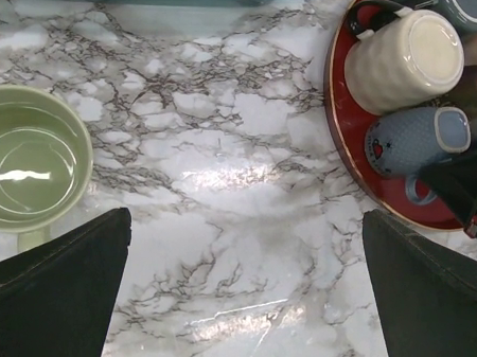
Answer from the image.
Prompt: Hit the green mug at pixel <9, 154> sideways toward the nearest side edge of the frame. Which way is that, right or left?
Response: left

Prompt: Which way, left or right, would the handle at pixel <411, 180> travel in the picture if someone kicked it straight away from the green mug at pixel <9, 154>?
Response: right

Prompt: Is the gripper's horizontal pixel coordinate larger or smaller than the handle at pixel <411, 180>'s, when x is measured from the right edge of the camera image?
Response: larger

